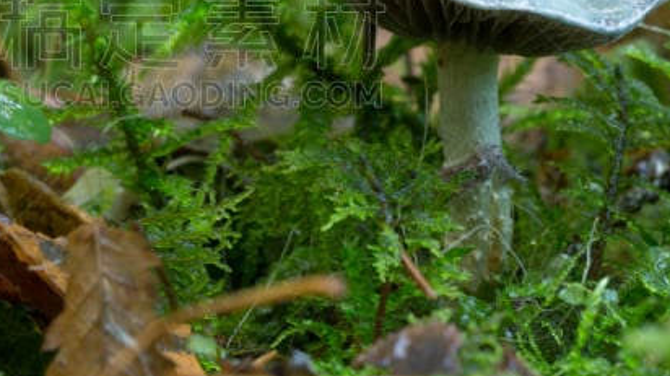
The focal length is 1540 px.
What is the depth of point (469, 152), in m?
0.192
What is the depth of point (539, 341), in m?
0.176
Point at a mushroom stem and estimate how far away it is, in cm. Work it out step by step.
Position in the image: (475, 153)
Endpoints: (459, 44), (490, 277)
Apparent size = √((490 - 459)² + (277 - 44)²) = 235 px
Actual size ≈ 2.9 cm
Distance = focal length · actual size / apparent size = 1540 · 2.9 / 235 = 19.0 cm
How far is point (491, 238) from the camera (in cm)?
19.2
